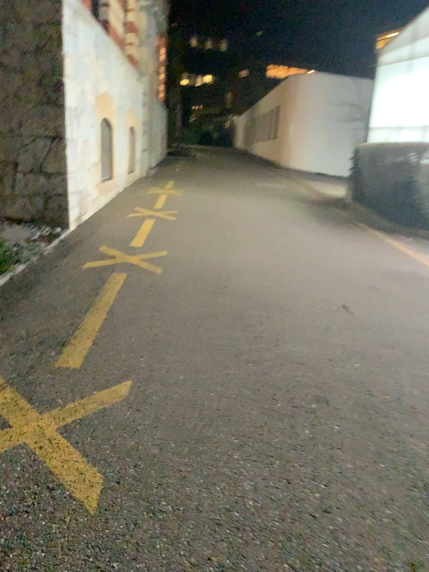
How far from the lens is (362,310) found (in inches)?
170

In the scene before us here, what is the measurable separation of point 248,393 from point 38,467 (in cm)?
121

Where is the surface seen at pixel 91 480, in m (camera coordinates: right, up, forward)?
(-0.51, -0.83, 1.96)

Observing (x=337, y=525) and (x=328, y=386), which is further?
(x=328, y=386)

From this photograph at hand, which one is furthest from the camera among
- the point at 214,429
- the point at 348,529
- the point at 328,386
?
the point at 328,386

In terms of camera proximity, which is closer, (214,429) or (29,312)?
(214,429)

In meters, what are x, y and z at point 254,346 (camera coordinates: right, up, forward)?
(0.29, -0.48, 3.39)

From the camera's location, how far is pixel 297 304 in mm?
4312

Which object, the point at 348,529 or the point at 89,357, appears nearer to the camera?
the point at 348,529

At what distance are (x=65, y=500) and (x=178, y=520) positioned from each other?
46cm

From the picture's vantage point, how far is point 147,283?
448 centimetres

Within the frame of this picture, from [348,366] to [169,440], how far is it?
1.47m

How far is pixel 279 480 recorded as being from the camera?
206cm

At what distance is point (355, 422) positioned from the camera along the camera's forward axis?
255cm

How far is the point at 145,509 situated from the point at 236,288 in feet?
9.47

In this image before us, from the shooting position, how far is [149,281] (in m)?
4.54

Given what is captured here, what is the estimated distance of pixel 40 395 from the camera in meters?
2.53

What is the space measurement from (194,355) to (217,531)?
1475 millimetres

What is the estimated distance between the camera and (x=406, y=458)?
7.49ft

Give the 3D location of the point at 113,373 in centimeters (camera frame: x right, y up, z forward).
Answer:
(-60, -56, 285)

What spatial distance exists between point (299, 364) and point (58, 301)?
2024 millimetres

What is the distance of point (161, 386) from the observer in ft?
9.04

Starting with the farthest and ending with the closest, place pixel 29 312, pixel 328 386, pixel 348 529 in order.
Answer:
1. pixel 29 312
2. pixel 328 386
3. pixel 348 529
